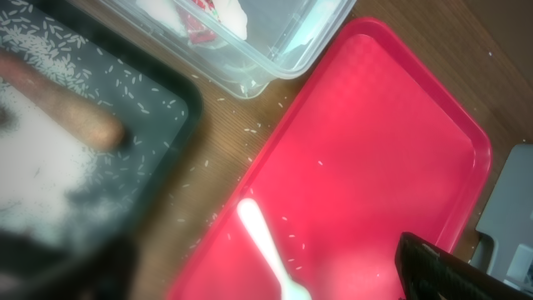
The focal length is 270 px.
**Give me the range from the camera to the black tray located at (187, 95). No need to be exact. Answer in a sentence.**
It's about 0.25m away.

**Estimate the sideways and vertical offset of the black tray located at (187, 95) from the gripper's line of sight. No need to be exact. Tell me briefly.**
Just 0.07m to the left and 0.01m up.

